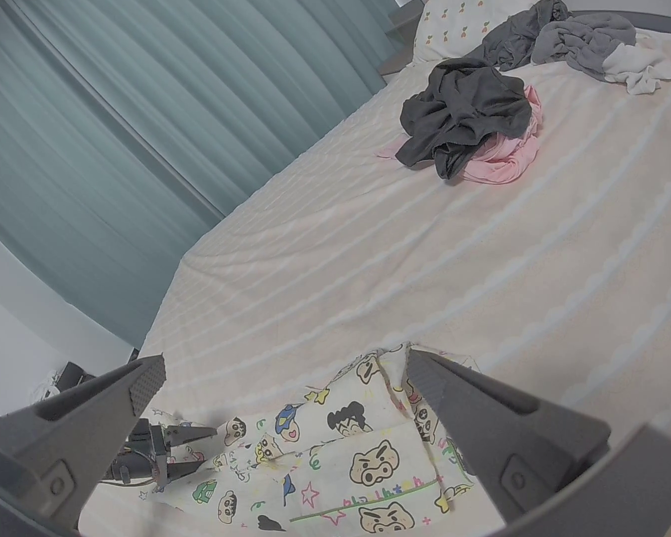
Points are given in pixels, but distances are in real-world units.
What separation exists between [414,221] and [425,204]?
0.133ft

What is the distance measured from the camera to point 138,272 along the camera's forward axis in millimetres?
1570

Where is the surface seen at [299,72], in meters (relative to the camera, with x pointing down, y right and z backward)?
(-1.065, -0.157, -1.161)

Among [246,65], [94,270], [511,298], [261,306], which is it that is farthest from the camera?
[94,270]

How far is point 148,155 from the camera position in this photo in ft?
3.758

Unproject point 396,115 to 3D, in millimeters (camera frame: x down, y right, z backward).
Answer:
(-483, 216, -755)

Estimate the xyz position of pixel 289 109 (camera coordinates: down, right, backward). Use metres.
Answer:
(-0.891, -0.232, -1.261)

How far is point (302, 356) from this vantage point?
406mm

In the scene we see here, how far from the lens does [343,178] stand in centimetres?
71.6

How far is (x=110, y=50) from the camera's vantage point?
730 millimetres

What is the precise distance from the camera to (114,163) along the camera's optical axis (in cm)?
109.8

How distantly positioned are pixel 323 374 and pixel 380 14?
183.3cm

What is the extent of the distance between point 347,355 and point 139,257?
1.821m

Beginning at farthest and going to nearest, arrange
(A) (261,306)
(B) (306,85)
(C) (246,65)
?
1. (B) (306,85)
2. (C) (246,65)
3. (A) (261,306)

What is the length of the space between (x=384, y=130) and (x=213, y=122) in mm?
1003

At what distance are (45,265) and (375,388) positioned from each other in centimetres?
252.4

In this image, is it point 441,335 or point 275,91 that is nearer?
point 441,335

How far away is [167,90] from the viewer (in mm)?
987

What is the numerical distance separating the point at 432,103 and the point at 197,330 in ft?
2.679

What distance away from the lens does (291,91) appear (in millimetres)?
1209

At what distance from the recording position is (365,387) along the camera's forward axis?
0.260 metres

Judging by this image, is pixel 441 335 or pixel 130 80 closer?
pixel 441 335

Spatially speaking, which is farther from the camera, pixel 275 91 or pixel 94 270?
pixel 94 270
